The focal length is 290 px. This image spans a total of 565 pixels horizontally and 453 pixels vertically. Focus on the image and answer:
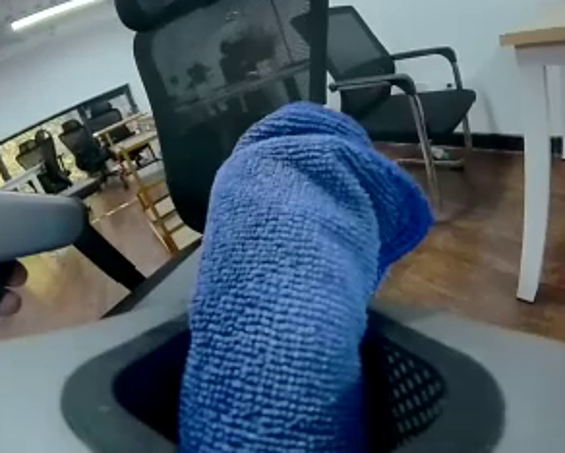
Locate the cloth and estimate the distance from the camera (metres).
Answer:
(279, 341), 0.065 metres

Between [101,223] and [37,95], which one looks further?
[37,95]

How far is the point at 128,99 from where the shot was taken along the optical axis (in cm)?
425.2

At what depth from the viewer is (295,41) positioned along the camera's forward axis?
0.372 m

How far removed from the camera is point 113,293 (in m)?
1.552

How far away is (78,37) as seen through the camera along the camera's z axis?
330.5 centimetres

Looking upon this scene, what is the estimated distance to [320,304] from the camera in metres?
0.068

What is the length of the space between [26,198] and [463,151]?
1.838m

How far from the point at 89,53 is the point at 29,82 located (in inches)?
41.45

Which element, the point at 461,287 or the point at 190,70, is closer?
the point at 190,70

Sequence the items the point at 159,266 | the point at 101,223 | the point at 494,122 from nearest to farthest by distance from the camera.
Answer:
the point at 494,122
the point at 159,266
the point at 101,223

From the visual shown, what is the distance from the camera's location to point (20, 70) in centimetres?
303.2

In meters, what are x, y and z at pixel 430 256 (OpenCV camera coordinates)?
(0.542, 0.128, 1.034)

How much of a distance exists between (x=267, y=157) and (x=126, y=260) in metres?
0.679

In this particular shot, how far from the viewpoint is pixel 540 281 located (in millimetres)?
758

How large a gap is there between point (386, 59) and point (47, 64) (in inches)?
190.54

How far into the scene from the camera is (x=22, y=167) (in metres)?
3.412

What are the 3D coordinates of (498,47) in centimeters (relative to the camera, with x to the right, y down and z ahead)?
(104.8, -78.8, 101.8)
